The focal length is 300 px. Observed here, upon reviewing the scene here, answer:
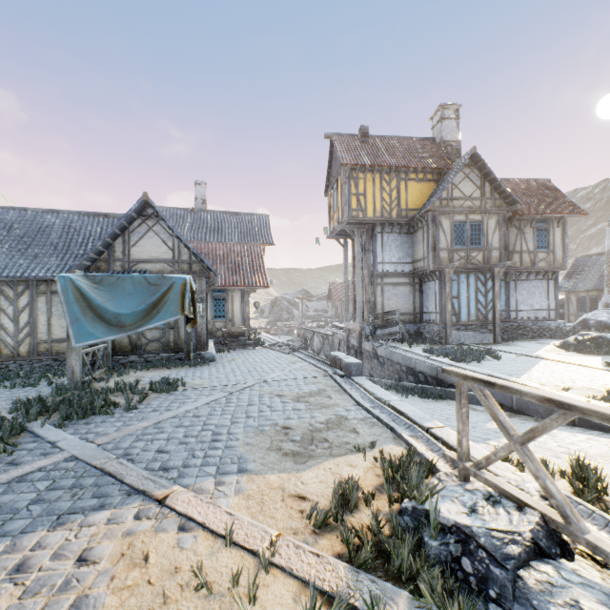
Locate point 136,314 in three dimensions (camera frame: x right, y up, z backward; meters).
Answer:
(-4.58, -0.25, -8.30)

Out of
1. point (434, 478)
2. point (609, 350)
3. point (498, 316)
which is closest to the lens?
point (434, 478)

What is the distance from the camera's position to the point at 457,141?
19.3 metres

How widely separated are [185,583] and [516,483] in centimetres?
311

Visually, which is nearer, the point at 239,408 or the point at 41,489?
the point at 41,489

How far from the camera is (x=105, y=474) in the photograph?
3.98m

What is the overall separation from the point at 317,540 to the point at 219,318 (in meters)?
15.6

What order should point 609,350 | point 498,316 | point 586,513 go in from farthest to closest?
1. point 498,316
2. point 609,350
3. point 586,513

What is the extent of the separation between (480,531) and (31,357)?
14084 mm

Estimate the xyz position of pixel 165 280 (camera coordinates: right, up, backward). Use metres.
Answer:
(-4.01, 0.70, -8.75)

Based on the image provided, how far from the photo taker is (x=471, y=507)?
9.16 ft

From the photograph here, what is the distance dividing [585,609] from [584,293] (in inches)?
1217

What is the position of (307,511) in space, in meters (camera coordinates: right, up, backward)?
(0.02, -2.15, -3.18)

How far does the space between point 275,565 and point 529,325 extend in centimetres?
2033

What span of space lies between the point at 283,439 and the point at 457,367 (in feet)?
23.5

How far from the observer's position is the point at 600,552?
7.06 ft

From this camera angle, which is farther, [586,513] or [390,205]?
[390,205]

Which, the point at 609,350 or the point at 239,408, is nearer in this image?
the point at 239,408

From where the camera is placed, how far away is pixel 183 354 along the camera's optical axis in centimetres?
1192

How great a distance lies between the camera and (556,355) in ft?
39.2

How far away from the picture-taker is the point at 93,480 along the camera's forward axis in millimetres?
3830

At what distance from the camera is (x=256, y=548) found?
8.68ft

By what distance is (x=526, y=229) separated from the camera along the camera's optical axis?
17469 mm
